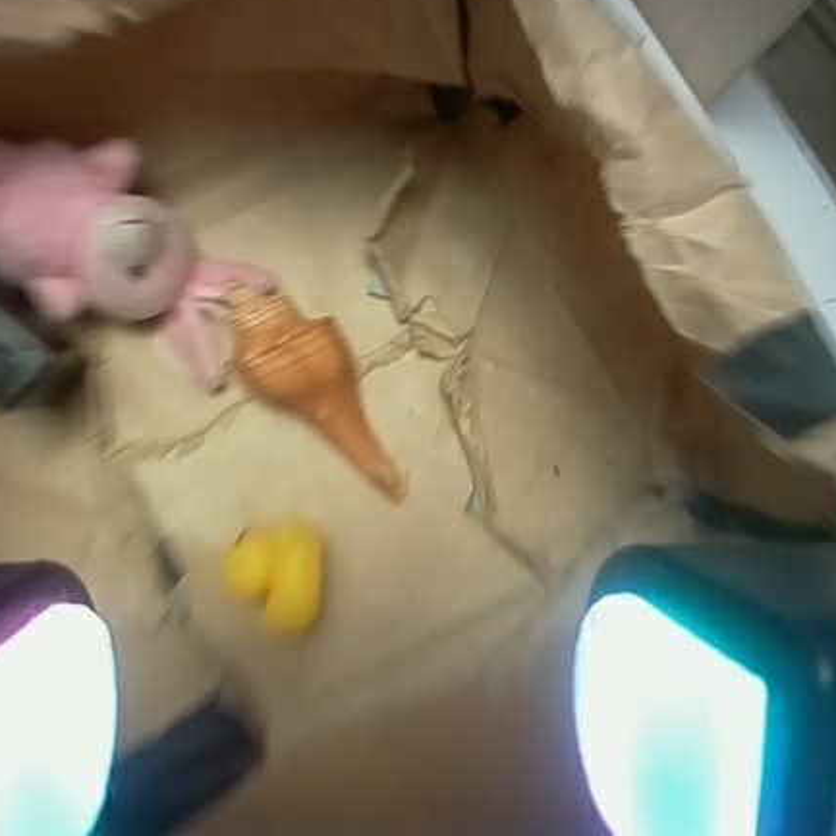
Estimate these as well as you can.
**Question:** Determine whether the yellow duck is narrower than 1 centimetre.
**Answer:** No.

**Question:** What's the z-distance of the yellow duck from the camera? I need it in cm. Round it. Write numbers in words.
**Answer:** Nineteen centimetres.

